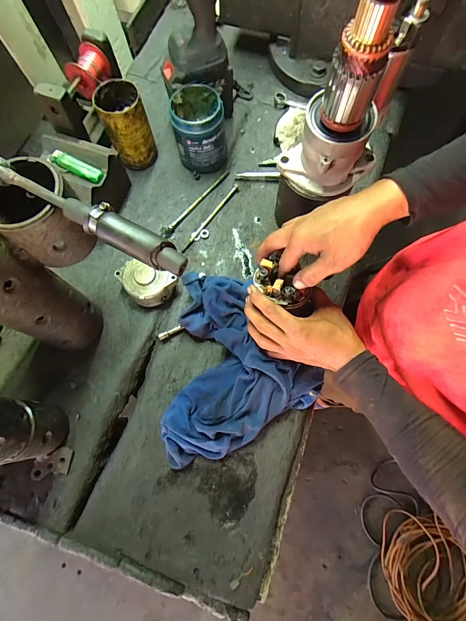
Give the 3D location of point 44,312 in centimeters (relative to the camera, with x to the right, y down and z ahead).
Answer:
(-23.2, 0.5, 36.9)

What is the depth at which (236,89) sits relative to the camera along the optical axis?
66.3 centimetres

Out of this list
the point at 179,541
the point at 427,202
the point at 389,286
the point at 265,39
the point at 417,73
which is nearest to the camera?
the point at 427,202

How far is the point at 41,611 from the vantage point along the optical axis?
3.476 ft

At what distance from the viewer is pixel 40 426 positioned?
38.8cm

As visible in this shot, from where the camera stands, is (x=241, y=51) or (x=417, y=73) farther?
(x=241, y=51)

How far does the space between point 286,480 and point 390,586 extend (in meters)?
1.06

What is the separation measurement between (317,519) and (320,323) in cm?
111.6

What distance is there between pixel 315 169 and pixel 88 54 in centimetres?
43.8

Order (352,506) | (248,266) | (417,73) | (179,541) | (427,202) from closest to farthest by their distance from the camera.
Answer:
(427,202)
(179,541)
(248,266)
(417,73)
(352,506)

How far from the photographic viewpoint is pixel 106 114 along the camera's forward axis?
506 mm

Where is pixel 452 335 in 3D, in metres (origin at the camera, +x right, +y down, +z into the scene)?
(0.208, 0.025, 0.273)

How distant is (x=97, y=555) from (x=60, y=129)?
2.191 feet

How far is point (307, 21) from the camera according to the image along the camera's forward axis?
0.58 metres

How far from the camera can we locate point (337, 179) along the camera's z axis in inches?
16.76

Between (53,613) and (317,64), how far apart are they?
190.2 centimetres

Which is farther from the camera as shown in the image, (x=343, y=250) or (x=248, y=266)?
(x=248, y=266)

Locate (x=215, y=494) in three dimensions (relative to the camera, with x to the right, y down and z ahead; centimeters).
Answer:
(-2.7, 27.9, 42.4)

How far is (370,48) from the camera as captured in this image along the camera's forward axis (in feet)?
0.93

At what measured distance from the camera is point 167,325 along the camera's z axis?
50.6cm

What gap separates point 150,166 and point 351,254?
0.47m

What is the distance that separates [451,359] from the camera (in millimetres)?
295

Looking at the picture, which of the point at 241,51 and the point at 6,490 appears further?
the point at 241,51
